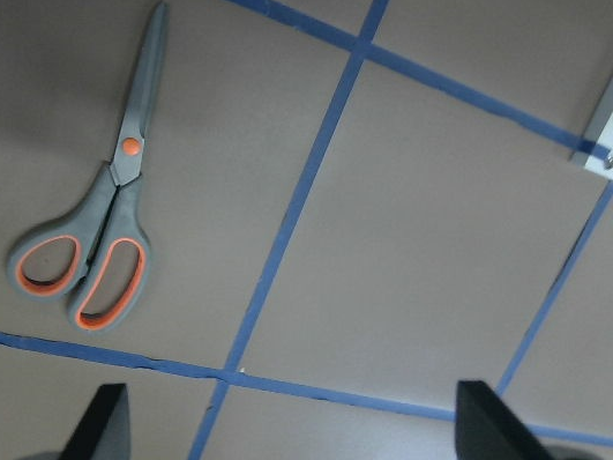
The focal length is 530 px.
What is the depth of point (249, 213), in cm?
34.4
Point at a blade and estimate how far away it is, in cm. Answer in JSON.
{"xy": [142, 99], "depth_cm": 30.4}
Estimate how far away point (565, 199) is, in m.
0.402
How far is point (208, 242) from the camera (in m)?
0.343
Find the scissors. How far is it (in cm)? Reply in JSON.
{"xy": [103, 223], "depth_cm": 32.1}
